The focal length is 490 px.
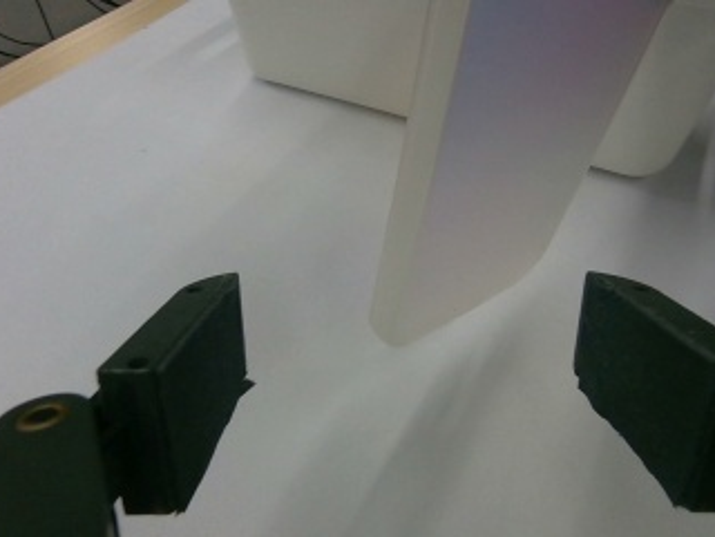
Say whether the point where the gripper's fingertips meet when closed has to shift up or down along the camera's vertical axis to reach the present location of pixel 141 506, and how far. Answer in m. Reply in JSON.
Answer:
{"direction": "down", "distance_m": 0.027}

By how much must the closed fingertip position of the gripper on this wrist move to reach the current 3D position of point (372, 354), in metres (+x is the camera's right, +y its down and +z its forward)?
(-0.007, 0.028, 0.087)

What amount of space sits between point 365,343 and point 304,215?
0.083m

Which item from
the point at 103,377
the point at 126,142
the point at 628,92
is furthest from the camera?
the point at 126,142

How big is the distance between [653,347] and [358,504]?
0.120 metres

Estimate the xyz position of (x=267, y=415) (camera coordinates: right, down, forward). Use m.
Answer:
(-0.035, 0.056, 0.187)

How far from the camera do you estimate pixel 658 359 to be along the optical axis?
0.077m

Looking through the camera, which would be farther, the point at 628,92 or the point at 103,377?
the point at 628,92

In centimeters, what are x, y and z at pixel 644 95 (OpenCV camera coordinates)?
(13.2, -8.0, 21.7)

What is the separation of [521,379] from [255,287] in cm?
12.3

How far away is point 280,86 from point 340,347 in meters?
0.210

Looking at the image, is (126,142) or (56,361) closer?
(56,361)

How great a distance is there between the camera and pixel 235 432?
18.3 cm

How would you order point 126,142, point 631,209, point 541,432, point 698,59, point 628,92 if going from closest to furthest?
1. point 541,432
2. point 698,59
3. point 628,92
4. point 631,209
5. point 126,142

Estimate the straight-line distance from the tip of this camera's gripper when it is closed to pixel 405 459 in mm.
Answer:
86

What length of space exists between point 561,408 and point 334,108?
22.5 cm

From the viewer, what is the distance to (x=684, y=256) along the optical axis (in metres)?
0.224

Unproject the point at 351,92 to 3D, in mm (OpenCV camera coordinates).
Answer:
(-3, -108, 297)

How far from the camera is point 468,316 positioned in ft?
0.688

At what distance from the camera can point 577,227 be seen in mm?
239

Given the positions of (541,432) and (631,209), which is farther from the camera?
(631,209)

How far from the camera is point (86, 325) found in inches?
8.51

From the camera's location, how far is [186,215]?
258mm

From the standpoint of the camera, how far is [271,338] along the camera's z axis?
0.207 meters

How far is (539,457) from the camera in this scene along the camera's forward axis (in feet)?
0.561

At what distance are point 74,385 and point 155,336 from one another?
0.499ft

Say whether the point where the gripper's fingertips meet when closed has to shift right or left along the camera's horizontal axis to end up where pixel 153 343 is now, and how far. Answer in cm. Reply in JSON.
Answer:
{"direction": "left", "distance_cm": 4.4}
